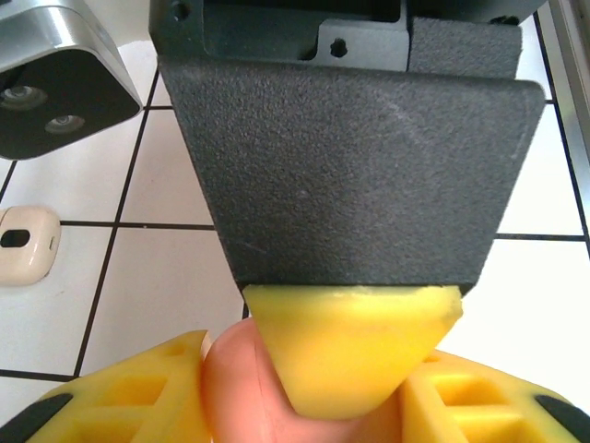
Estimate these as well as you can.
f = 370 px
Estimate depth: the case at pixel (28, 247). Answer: 229 millimetres
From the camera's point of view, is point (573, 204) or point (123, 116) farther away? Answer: Point (573, 204)
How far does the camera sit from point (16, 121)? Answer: 91 millimetres
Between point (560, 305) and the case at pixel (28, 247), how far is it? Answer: 320 millimetres
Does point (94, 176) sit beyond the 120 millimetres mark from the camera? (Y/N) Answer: Y
